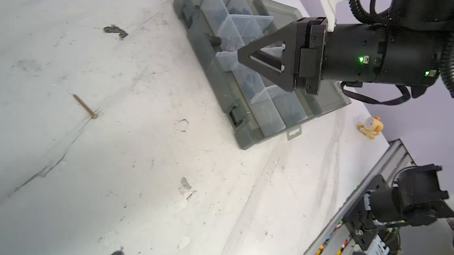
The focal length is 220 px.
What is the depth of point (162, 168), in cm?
30.3
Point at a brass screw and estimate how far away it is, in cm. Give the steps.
Pixel: (92, 113)
Edges: (73, 96), (96, 117)
Span in the image = sqrt((96 - 73)^2 + (117 - 96)^2) = 31 px
Actual span ≈ 3.7 cm
Distance = focal length * actual span / span in the image = 220 * 3.7 / 31 = 26.3 cm
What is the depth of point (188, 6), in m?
0.376
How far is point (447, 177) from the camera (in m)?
0.371
